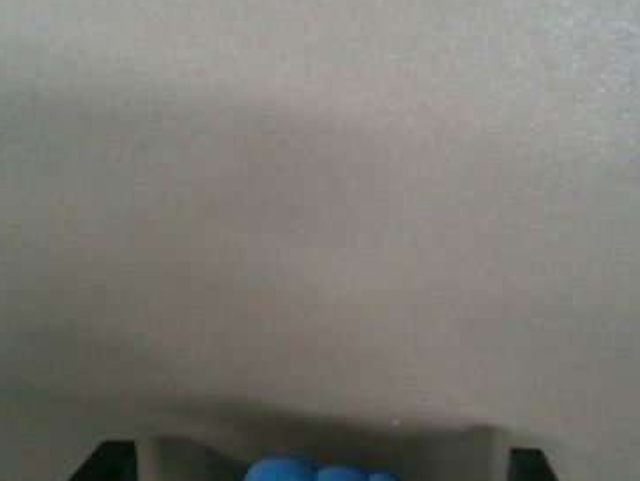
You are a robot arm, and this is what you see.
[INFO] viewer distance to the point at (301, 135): 144 millimeters
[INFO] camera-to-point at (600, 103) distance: 139 millimeters
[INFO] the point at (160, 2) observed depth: 140 millimeters
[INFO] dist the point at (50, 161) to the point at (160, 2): 41 millimeters
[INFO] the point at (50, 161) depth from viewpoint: 148 millimeters
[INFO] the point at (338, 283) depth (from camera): 150 millimeters
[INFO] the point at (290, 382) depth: 156 millimeters
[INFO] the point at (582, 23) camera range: 136 millimeters
